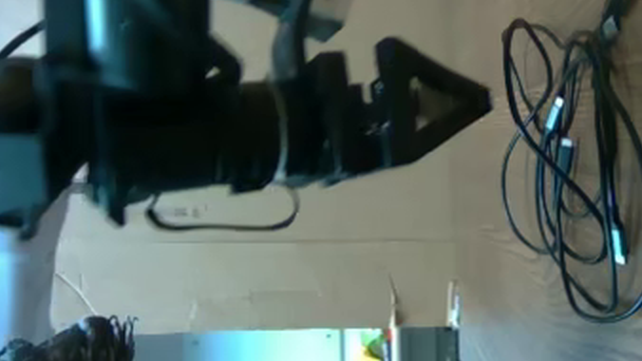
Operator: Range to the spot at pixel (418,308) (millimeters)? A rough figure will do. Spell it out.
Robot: one thousand sixty-six millimetres
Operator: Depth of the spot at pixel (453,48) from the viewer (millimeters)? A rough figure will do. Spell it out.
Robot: one thousand twelve millimetres
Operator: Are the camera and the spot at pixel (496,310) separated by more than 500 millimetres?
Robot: yep
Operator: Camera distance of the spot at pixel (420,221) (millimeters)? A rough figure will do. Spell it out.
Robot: one thousand fifty-six millimetres
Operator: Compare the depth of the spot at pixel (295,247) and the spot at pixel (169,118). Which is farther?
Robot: the spot at pixel (295,247)
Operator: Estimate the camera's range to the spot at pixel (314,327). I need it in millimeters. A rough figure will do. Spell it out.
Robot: one thousand seventy-two millimetres
